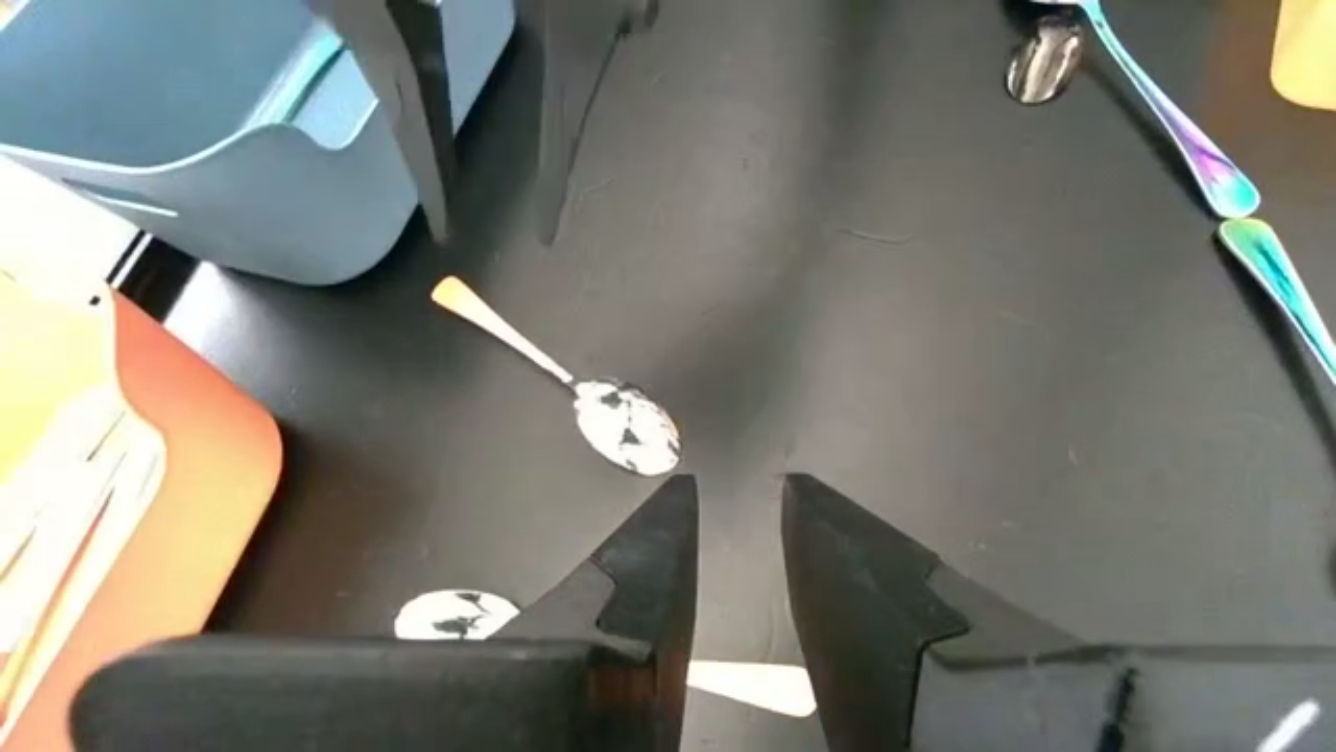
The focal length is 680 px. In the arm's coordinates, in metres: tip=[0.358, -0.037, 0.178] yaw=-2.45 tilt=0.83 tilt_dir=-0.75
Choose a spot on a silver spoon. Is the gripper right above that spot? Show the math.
Silver spoon: pixel (629, 429)
Going straight down, the gripper lands at: (765, 635)
Offset right in the image ≈ -0.058 m
Offset up in the image ≈ 0.093 m
Image right, in the arm's axes = (cos(yaw), sin(yaw)) = (cos(-2.45), sin(-2.45)) = (-0.770, -0.638)
Image up, in the arm's axes = (-sin(yaw), cos(yaw)) = (0.638, -0.770)
Move = offset right * image right + offset up * image up = -0.058 * (-0.770, -0.638) + 0.093 * (0.638, -0.770) = (0.104, -0.035) m
Goal = tip + move = (0.358, -0.037) + (0.104, -0.035) = (0.462, -0.072) m
Length of the move = sqrt(0.104^2 + (-0.035)^2) = 0.110 m
Lined up (within 0.02 m)? 0.110 >= 0.02, so no
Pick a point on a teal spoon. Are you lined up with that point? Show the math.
Teal spoon: pixel (1249, 239)
Going straight down, the gripper lands at: (765, 635)
Offset right in the image ≈ 0.228 m
Offset up in the image ≈ 0.164 m
Image right, in the arm's axes = (cos(yaw), sin(yaw)) = (cos(-2.45), sin(-2.45)) = (-0.770, -0.638)
Image up, in the arm's axes = (-sin(yaw), cos(yaw)) = (0.638, -0.770)
Move = offset right * image right + offset up * image up = 0.228 * (-0.770, -0.638) + 0.164 * (0.638, -0.770) = (-0.071, -0.272) m
Goal = tip + move = (0.358, -0.037) + (-0.071, -0.272) = (0.287, -0.309) m
Length of the move = sqrt((-0.071)^2 + (-0.272)^2) = 0.281 m
Lined up (within 0.02 m)? 0.281 >= 0.02, so no
